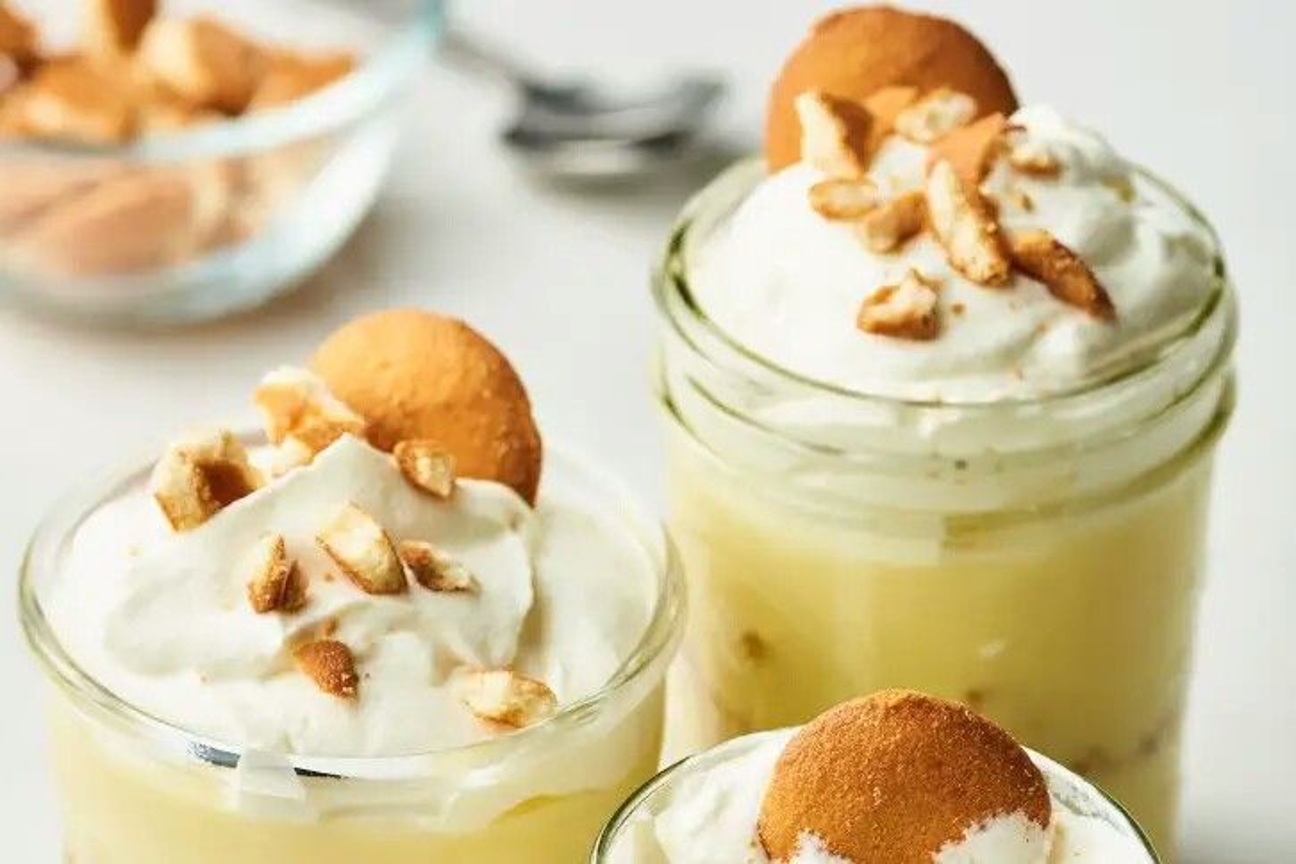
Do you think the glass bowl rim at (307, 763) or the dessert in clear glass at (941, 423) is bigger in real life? The dessert in clear glass, in real size.
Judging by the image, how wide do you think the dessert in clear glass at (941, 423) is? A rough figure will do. I'd estimate 7 cm.
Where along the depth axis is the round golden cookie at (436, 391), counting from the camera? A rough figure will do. The camera is 46 cm from the round golden cookie at (436, 391).
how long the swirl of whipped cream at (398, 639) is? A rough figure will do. I'd guess 7 cm.
